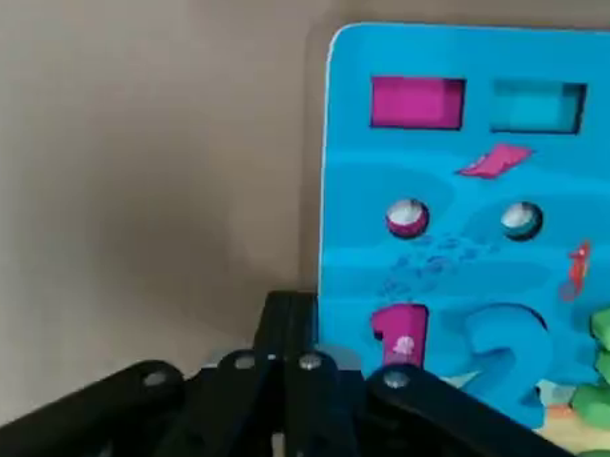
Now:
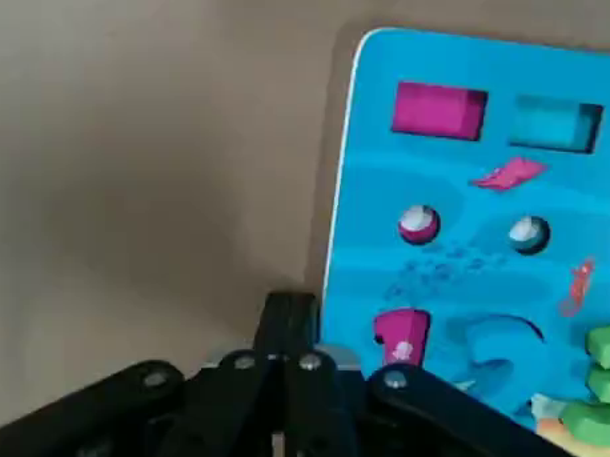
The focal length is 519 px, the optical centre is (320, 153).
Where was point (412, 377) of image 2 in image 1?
on the gripper
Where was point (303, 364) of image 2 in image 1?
on the gripper
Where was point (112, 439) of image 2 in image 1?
on the gripper
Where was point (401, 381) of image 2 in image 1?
on the gripper
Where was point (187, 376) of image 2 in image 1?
on the gripper
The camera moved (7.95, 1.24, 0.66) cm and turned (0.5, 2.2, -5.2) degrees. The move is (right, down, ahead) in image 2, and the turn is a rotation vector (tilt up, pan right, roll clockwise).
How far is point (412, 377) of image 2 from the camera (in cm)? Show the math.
In image 1: it moves with the camera, so can't triangulate
Depth ≈ 10.1 cm
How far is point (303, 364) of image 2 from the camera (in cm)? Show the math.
In image 1: it moves with the camera, so can't triangulate
Depth ≈ 10.7 cm
